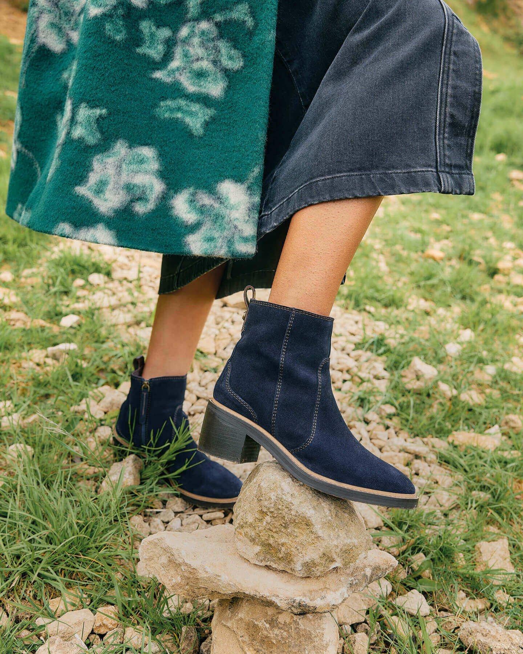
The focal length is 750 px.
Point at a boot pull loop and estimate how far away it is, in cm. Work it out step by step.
Position in the image: (248, 302)
Edges: (242, 333), (250, 286)
Span in the image = √((250 − 242)² + (333 − 286)²) = 48 px
Physical span ≈ 5.8 cm
Depth = focal length × physical span / span in the image = 750 × 5.8 / 48 = 90.6 cm
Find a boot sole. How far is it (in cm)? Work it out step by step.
Position in the image: (253, 436)
Edges: (202, 424), (414, 507)
Span in the image = √((414 − 202)² + (507 − 424)²) = 228 px
Physical span ≈ 26.4 cm
Depth = focal length × physical span / span in the image = 750 × 26.4 / 228 = 86.8 cm
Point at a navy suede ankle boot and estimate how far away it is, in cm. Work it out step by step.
Position in the image: (295, 411)
Edges: (238, 342), (381, 505)
Span in the image = √((381 − 238)² + (505 − 342)²) = 217 px
Physical span ≈ 24.5 cm
Depth = focal length × physical span / span in the image = 750 × 24.5 / 217 = 84.7 cm
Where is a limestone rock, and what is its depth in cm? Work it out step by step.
Position in the image: (246, 577)
Edges: (140, 556), (391, 569)
Span in the image = √((391 − 140)² + (569 − 556)²) = 251 px
Physical span ≈ 27.6 cm
Depth = focal length × physical span / span in the image = 750 × 27.6 / 251 = 82.5 cm
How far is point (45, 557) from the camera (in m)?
0.897
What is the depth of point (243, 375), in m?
0.867
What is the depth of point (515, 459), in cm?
115.8
